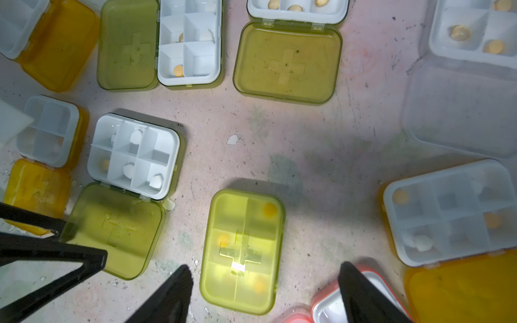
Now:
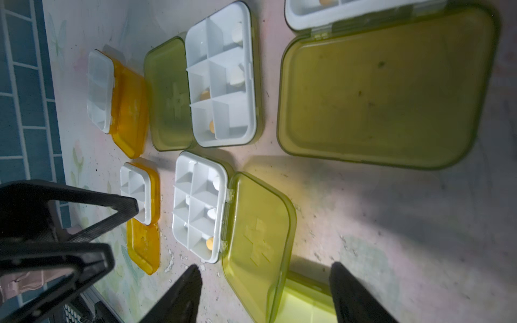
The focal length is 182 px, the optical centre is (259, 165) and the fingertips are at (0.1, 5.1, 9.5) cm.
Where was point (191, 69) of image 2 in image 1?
[164, 20]
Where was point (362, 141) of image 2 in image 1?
[285, 92]
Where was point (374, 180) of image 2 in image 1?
[291, 116]
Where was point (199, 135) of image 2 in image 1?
[162, 75]
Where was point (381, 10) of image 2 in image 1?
[298, 20]
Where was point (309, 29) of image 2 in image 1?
[261, 18]
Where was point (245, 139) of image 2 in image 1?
[210, 78]
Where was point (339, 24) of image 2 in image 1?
[278, 21]
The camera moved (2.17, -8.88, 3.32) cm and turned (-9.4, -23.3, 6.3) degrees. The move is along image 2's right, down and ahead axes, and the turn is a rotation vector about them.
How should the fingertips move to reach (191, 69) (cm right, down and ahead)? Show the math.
Same point in image 1: (164, 20)
Lens distortion: small, but non-square pixels can throw off triangulation
Depth ≈ 16.0 cm
Right of the camera ≈ -6.0 cm
Down from the camera ≈ -7.9 cm
From the fingertips = (right, down, depth) − fingertips = (-6.0, -7.9, 16.0) − (0.1, 5.1, 9.5) = (-6.1, -13.0, 6.5) cm
Between the fingers? no
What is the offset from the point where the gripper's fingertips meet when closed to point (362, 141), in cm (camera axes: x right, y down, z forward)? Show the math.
Same point in image 1: (285, 92)
Lens distortion: small
With the camera's turn undone = (285, 92) rotated by (9.4, 23.3, -6.3) degrees = (364, 31)
Disparity in y = 31 − 141 = -110 px
Pixels from centre = 31 − 165 = -134 px
Depth = (focal length × move down − pixels from centre × move ahead) / disparity = (182 × (-8.88) − (-134) × 3.32) / (-110) = (-1616.16 − (-444.88)) / (-110) = -1171.28 / (-110) = 10.6 cm
Right of the camera = (x − centre x) × depth / focal length = (362 − 259) × 10.6 / 182 = 6.0 cm
Down from the camera = (y − centre y) × depth / focal length = (141 − 165) × 10.6 / 182 = -1.4 cm
From the fingertips = (right, down, depth) − fingertips = (6.0, -1.4, 10.6) − (0.1, 5.1, 9.5) = (5.9, -6.5, 1.1) cm
Between the fingers? no
